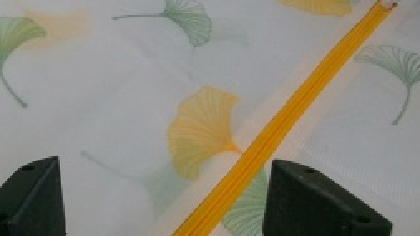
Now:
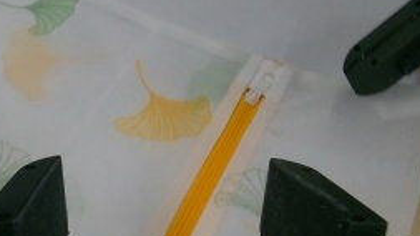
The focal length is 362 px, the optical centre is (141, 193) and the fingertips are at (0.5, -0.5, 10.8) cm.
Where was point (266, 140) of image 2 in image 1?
[394, 38]
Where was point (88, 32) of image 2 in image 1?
out of view
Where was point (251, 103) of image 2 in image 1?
[385, 7]
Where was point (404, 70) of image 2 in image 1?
out of view
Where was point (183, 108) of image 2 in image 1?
out of view
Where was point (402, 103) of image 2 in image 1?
out of view
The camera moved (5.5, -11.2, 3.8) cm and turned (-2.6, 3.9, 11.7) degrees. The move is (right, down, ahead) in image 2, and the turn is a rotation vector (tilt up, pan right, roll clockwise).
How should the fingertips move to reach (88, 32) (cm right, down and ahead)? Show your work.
Match in image 1: out of view, so can't triangulate
Depth by eye: about 22.3 cm
Right of the camera = (x - centre x) * depth / focal length = (88 - 141) * 22.3 / 362 = -3.3 cm
Down from the camera = (y - centre y) * depth / focal length = (32 - 193) * 22.3 / 362 = -9.9 cm
Offset = (right, down, depth) - fingertips = (-3.3, -9.9, 22.3) - (0.5, -0.5, 10.8) = (-3.8, -9.4, 11.5) cm
If I closed now, would that point be between the fingertips? no
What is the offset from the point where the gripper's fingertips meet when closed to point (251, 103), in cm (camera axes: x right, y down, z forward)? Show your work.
Match in image 1: (385, 7)
Lens distortion: small
With the camera's turn undone = (385, 7) rotated by (2.6, -3.9, -11.7) degrees = (314, -50)
Disparity in y = -50 - 103 = -153 px
Pixels from centre = -50 - 193 = -243 px
Depth = (focal length * move down - pixels from centre * move ahead) / disparity = (362 * (-11.2) - (-243) * 3.8) / (-153) = (-4054.4 - (-923.4)) / (-153) = -3131 / (-153) = 20.5 cm
Right of the camera = (x - centre x) * depth / focal length = (251 - 141) * 20.5 / 362 = 6.2 cm
Down from the camera = (y - centre y) * depth / focal length = (103 - 193) * 20.5 / 362 = -5.1 cm
Offset = (right, down, depth) - fingertips = (6.2, -5.1, 20.5) - (0.5, -0.5, 10.8) = (5.7, -4.6, 9.7) cm
If I closed now, would that point be between the fingertips? no
